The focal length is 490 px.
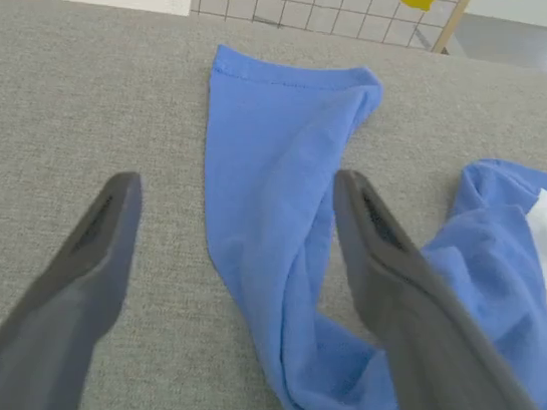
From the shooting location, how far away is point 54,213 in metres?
0.201

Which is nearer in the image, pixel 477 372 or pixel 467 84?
pixel 477 372

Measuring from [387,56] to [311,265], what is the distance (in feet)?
0.699

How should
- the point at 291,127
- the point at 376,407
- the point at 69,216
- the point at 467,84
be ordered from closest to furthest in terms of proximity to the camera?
the point at 376,407
the point at 69,216
the point at 291,127
the point at 467,84

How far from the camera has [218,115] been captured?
26.1 cm

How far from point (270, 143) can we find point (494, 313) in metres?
0.136

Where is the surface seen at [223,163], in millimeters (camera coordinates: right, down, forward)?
(-25, -21, 240)

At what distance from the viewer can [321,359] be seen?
178 millimetres

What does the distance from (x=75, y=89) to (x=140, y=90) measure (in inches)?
1.37

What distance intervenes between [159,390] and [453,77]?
297 mm

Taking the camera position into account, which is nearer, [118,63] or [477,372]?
[477,372]

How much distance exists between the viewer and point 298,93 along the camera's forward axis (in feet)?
0.947

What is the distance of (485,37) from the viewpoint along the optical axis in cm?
113.5

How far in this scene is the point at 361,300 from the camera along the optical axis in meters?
0.091

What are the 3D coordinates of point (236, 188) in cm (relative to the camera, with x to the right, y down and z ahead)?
(-1.8, -0.8, 23.1)

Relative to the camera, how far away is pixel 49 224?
7.74 inches

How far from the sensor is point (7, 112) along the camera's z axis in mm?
230

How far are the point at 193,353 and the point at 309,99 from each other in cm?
16.4

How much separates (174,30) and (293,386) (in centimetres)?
25.1

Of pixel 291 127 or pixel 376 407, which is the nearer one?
pixel 376 407

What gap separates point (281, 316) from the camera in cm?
17.1

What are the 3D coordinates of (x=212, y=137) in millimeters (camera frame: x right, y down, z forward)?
(-32, -35, 249)

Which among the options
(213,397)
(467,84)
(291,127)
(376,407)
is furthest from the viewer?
(467,84)
